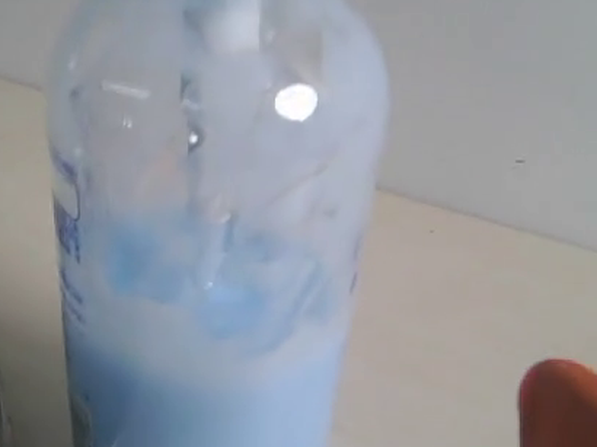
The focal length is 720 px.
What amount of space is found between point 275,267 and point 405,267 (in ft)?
0.75

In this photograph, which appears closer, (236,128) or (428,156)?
(236,128)

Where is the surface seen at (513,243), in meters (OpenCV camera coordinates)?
(0.126, 0.012, 0.439)

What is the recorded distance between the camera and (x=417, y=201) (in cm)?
47.1

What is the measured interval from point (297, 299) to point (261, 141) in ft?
0.16

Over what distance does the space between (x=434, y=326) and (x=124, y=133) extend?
0.781 feet

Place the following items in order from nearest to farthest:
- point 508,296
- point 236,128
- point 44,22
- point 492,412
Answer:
1. point 236,128
2. point 492,412
3. point 508,296
4. point 44,22

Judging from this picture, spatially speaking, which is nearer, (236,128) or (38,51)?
(236,128)

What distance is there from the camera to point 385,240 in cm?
43.0

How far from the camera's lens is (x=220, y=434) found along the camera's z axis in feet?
0.69

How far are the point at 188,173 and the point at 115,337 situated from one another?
0.181 ft

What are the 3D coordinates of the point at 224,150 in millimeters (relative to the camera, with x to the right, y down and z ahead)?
(-18, -18, 172)

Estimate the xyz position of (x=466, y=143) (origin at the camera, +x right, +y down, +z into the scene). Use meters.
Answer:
(0.099, -0.047, 0.437)

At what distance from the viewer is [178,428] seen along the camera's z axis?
20.6 cm

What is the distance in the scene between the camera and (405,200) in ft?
1.55

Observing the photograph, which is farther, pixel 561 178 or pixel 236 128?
pixel 561 178

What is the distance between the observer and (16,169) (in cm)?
45.6

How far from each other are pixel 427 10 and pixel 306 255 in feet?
0.84

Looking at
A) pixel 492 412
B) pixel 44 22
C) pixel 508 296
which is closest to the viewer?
pixel 492 412

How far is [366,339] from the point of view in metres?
0.35

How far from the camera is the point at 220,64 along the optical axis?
0.17 m

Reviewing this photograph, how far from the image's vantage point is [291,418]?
224 mm

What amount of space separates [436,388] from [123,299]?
0.19 meters
